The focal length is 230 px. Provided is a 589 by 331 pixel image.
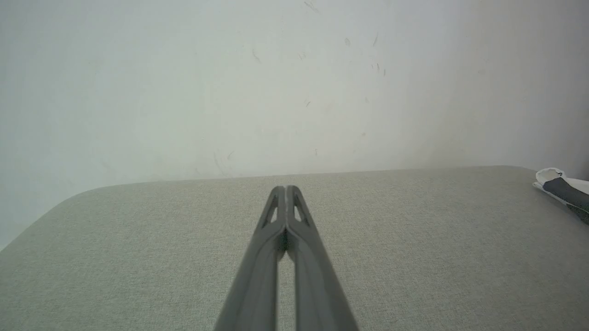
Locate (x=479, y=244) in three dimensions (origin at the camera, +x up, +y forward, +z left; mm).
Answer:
(-107, 277, -237)

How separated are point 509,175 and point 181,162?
754mm

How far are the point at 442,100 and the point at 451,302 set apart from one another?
1.699ft

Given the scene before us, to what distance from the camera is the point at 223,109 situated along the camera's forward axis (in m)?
0.527

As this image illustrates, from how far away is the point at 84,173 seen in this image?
1.870ft

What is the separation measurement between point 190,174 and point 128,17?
0.369m

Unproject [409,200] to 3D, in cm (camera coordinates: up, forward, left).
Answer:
(-6.5, 36.1, -18.8)

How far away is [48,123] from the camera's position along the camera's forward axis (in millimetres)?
501

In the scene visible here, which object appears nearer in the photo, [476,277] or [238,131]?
[476,277]

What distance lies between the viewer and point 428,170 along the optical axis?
461 mm

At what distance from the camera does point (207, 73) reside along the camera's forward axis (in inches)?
19.15

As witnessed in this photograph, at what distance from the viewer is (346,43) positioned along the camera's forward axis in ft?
1.588

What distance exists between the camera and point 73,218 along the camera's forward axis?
0.349m

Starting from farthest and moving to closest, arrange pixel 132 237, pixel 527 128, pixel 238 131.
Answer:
pixel 527 128
pixel 238 131
pixel 132 237

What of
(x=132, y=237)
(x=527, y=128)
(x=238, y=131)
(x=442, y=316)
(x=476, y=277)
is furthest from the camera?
(x=527, y=128)

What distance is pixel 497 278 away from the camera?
0.769 ft

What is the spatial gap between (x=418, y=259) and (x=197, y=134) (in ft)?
1.680

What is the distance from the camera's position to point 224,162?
594 mm

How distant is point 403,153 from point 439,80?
206mm

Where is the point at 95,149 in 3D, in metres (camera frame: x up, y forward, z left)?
(0.027, 0.544, 0.489)

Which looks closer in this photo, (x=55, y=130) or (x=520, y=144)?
(x=55, y=130)

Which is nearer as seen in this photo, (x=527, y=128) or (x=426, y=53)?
(x=426, y=53)

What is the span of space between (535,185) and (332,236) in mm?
434
